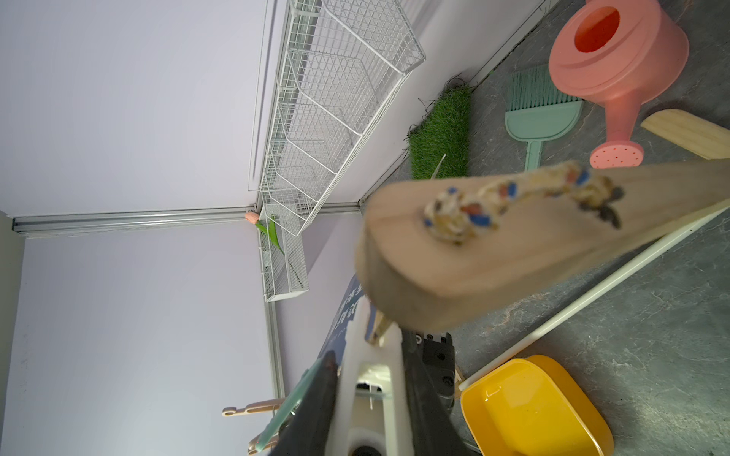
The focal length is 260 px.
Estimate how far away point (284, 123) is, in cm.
50.4
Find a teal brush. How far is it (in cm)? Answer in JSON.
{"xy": [543, 113], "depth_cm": 42.5}
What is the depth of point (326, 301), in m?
0.920
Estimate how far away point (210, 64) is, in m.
0.371
